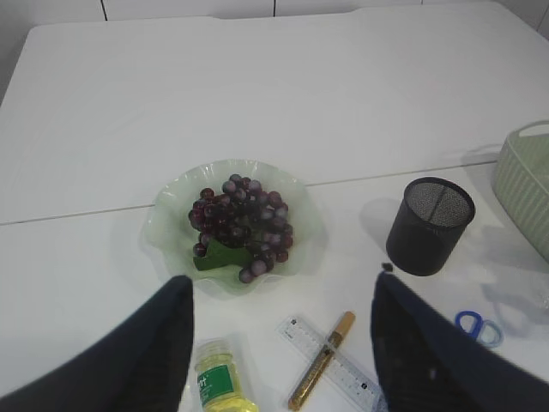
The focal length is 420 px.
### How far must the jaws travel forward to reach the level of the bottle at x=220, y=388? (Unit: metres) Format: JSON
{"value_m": 0.208}

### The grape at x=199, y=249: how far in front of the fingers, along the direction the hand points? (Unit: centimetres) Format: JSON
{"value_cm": 36.4}

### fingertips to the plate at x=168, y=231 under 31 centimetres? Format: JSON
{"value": false}

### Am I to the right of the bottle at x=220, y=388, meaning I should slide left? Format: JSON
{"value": true}

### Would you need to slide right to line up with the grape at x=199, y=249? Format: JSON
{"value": false}

